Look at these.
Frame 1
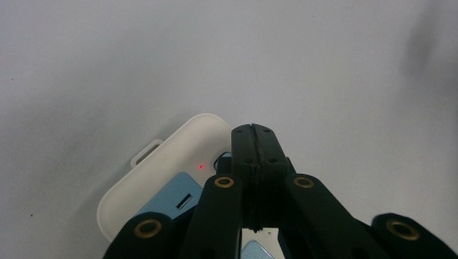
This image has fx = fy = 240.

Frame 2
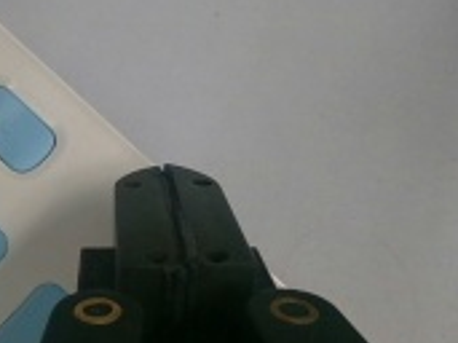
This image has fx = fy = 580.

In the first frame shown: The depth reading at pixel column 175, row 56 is 15.7 cm.
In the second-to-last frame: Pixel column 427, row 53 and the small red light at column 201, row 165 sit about 23.9 cm from each other.
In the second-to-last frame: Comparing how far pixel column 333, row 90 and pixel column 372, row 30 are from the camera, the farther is pixel column 372, row 30.
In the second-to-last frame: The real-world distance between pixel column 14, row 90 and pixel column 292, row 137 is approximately 16.5 cm.
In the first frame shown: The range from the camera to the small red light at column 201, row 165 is 11.0 cm.
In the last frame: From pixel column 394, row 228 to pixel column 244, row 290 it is 10.1 cm.
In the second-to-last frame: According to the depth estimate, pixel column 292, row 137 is 15.7 cm from the camera.
